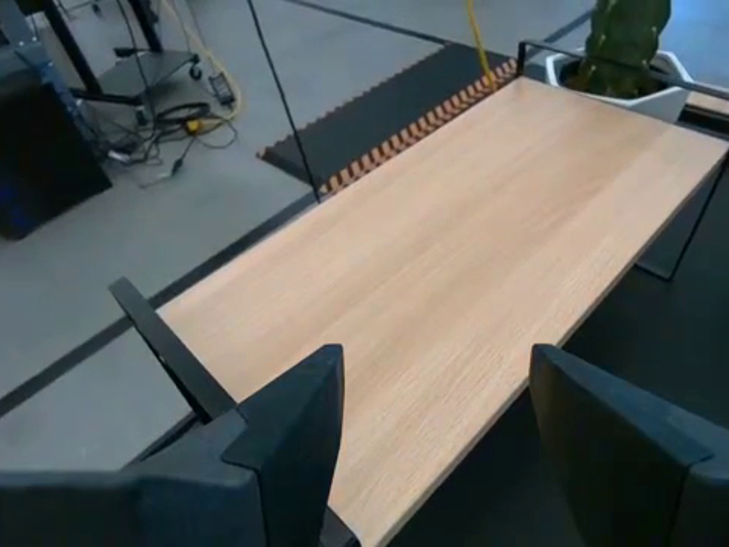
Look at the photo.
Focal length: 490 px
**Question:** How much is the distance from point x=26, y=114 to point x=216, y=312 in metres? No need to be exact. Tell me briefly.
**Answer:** 2.2 m or so.

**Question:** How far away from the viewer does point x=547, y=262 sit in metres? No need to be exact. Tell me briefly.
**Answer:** 0.3 m from the camera.

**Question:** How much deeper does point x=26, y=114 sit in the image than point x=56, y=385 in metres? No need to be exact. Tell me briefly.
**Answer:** 0.4 m.

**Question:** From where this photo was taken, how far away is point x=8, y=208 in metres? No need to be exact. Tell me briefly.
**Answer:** About 2.1 m from the camera.

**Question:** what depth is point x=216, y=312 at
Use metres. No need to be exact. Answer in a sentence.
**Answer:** It's about 0.3 m away.

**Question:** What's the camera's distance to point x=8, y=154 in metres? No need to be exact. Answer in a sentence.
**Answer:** Point x=8, y=154 sits about 2.0 m away.

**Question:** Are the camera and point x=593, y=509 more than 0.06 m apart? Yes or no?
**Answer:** Yes.

